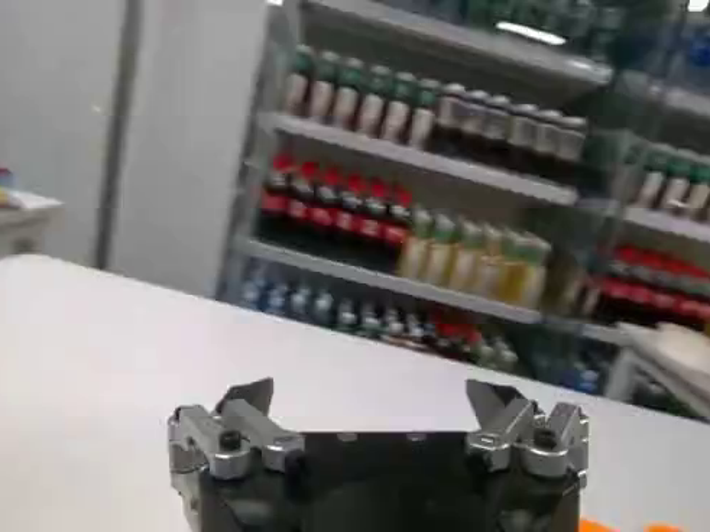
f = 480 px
Relative to the camera, point (177, 220) sits at a depth of 1.92m.
Point (247, 299) appears at a camera distance of 1.39m.
Ranking point (514, 188) and point (87, 188) by depth, the farther comes out as point (87, 188).
The distance from the camera to point (169, 237) is 1.94m.
Point (148, 151) appears at a camera distance of 1.87m.
The distance between the lens and point (388, 324) is 1.45m.
